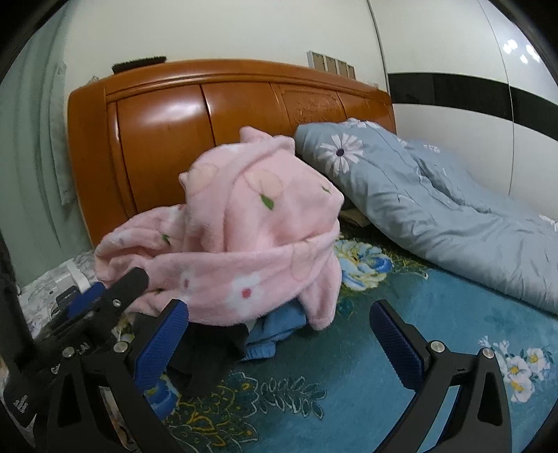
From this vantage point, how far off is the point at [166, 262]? 193 mm
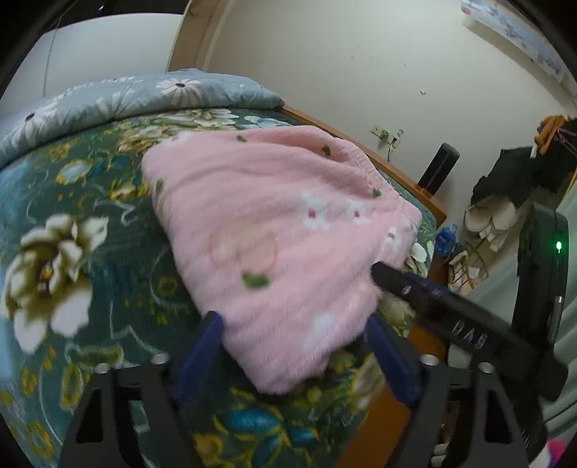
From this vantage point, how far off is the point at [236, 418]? 116 mm
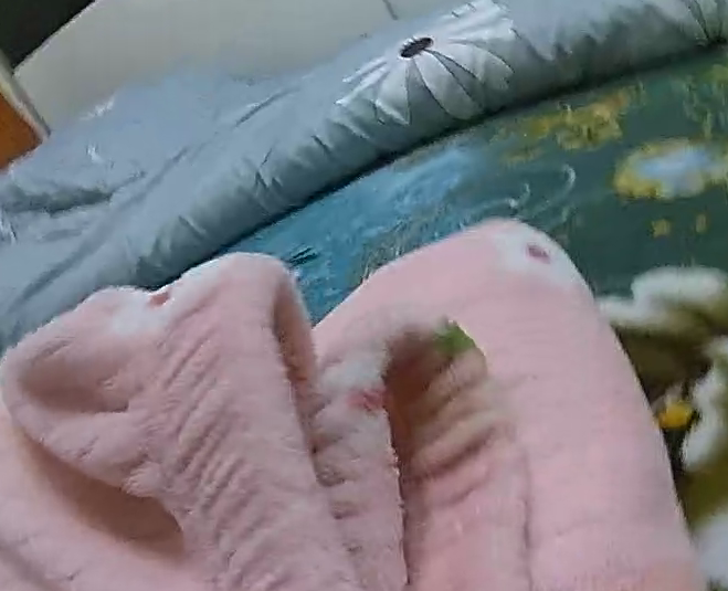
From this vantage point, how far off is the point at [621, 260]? 286 mm
